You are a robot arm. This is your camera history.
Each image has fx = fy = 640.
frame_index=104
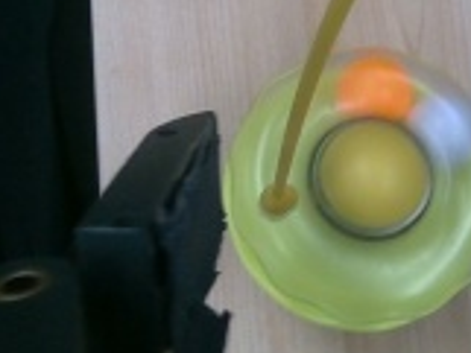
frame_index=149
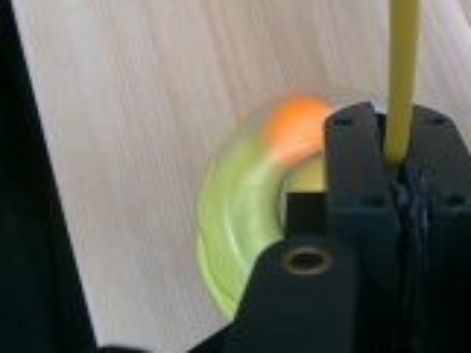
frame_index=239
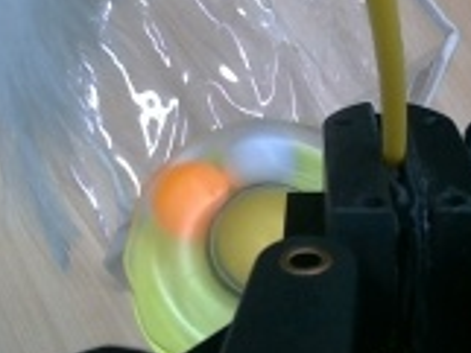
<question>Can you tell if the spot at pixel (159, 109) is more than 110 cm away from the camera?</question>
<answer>nope</answer>
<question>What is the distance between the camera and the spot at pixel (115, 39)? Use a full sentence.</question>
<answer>The z-distance from the camera to the spot at pixel (115, 39) is 48.5 cm.</answer>
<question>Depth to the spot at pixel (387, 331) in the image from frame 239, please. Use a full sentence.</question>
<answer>The spot at pixel (387, 331) in the image from frame 239 appears at a camera distance of 8.2 cm.</answer>
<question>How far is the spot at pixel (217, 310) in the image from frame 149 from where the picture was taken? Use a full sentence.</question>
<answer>Seen from the camera, the spot at pixel (217, 310) in the image from frame 149 lies at a depth of 28.8 cm.</answer>
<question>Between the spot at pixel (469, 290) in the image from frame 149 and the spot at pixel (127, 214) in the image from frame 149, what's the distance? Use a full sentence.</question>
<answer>Between the spot at pixel (469, 290) in the image from frame 149 and the spot at pixel (127, 214) in the image from frame 149, the distance is 22.6 cm.</answer>
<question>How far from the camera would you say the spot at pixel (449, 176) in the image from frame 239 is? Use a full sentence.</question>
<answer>The camera sees the spot at pixel (449, 176) in the image from frame 239 at a depth of 8.5 cm.</answer>
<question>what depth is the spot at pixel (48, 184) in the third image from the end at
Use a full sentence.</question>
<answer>Relative to the camera, the spot at pixel (48, 184) in the third image from the end sits at a depth of 33.7 cm.</answer>
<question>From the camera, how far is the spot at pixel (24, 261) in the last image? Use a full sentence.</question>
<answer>The spot at pixel (24, 261) in the last image is at a depth of 45.2 cm.</answer>
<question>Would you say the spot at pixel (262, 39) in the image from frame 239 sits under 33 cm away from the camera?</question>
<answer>nope</answer>
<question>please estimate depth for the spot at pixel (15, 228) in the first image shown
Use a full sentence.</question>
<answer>The camera's distance to the spot at pixel (15, 228) in the first image shown comes out to 33.6 cm.</answer>
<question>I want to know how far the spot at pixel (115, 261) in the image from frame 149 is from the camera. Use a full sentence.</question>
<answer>Seen from the camera, the spot at pixel (115, 261) in the image from frame 149 lies at a depth of 29.2 cm.</answer>
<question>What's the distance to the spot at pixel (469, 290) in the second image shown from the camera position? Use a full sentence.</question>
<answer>The range from the camera to the spot at pixel (469, 290) in the second image shown is 8.1 cm.</answer>
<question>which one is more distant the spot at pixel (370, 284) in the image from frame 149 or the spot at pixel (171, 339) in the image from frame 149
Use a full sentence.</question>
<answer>Between the spot at pixel (370, 284) in the image from frame 149 and the spot at pixel (171, 339) in the image from frame 149, the one lying at greater depth is the spot at pixel (171, 339) in the image from frame 149.</answer>
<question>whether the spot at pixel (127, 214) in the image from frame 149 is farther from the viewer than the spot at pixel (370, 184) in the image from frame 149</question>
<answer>yep</answer>
